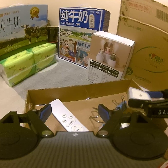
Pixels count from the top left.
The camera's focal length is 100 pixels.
**Question:** What is the depth value of the point at [59, 112]? Roughly is fine.
**Answer:** around 0.23 m

**Question:** What is the depth value of the green tissue pack located at [25, 62]? Roughly is fine.
**Answer:** around 0.30 m

**Question:** What is the depth value of the shallow open cardboard box located at [56, 93]? Roughly is fine.
**Answer:** around 0.25 m

**Question:** What is the depth value of the point at [127, 10]? Roughly is fine.
**Answer:** around 0.27 m

**Question:** What is the depth value of the night light located at [138, 95]? Roughly is fine.
**Answer:** around 0.19 m

**Question:** What is the depth value of the white humidifier box located at [108, 56]? Roughly is fine.
**Answer:** around 0.28 m

**Question:** Please verify whether the lens is less than 0.23 m from the point at [147, 101].
**Answer:** yes

**Question:** How much distance separates the camera from the white remote control located at [64, 116]? Roughly is fine.
**Answer:** around 0.22 m

